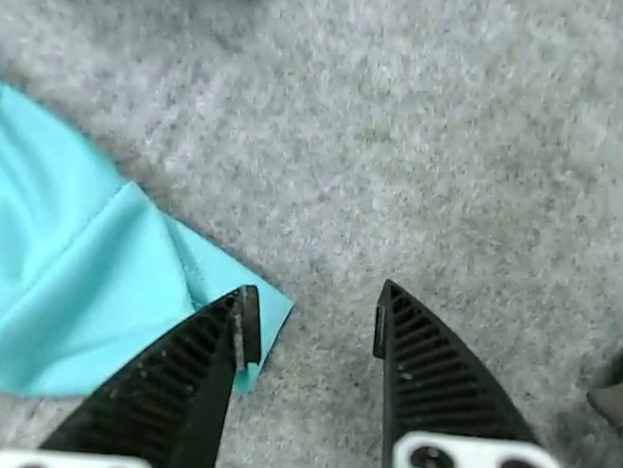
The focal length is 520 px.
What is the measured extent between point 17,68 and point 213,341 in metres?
0.101

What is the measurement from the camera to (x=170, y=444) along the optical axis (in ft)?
0.269

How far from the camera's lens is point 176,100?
0.499ft

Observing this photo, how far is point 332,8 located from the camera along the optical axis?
0.161 m

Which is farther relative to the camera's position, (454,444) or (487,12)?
(487,12)

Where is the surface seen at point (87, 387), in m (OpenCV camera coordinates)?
(-0.060, 0.041, 0.139)

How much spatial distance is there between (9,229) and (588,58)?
0.610 ft

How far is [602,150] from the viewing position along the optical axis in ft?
0.584

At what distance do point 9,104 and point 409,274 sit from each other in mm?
123

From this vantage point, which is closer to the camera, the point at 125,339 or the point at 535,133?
the point at 125,339

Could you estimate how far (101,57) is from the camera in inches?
5.83

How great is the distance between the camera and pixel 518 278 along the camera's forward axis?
0.563ft

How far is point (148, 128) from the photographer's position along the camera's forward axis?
151 millimetres

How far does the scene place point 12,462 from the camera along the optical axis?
0.235 feet

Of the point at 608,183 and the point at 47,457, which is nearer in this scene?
the point at 47,457

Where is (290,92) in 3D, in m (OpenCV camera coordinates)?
(-0.006, -0.044, 0.158)

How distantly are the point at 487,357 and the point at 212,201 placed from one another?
0.099 meters

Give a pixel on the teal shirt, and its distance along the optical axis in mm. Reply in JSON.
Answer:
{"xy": [44, 279], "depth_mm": 127}
